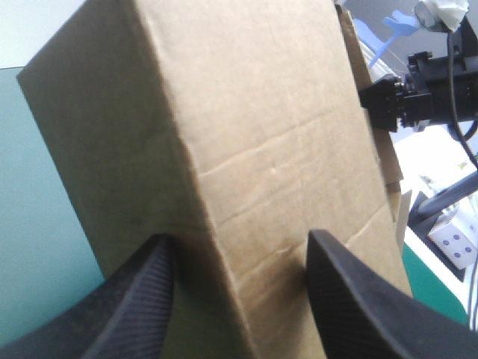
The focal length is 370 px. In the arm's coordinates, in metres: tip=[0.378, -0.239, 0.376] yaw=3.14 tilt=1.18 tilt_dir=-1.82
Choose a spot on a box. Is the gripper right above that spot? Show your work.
Box: at (205, 123)
Going straight down, the gripper lands at: (241, 258)
Offset right in the picture ≈ -0.028 m
Offset up in the picture ≈ 0.022 m
Picture right, in the arm's axes = (cos(yaw), sin(yaw)) = (cos(3.14), sin(3.14)) = (-1.000, 0.002)
Picture up, in the arm's axes = (-sin(yaw), cos(yaw)) = (-0.002, -1.000)
Move = offset right × picture right + offset up × picture up = -0.028 × (-1.000, 0.002) + 0.022 × (-0.002, -1.000) = (0.028, -0.022) m
Target = tip + move = (0.378, -0.239) + (0.028, -0.022) = (0.406, -0.261) m
Length of the move = √(0.028² + (-0.022)²) = 0.036 m
Lined up (within 0.02 m)? 0.036 ≥ 0.02, so no
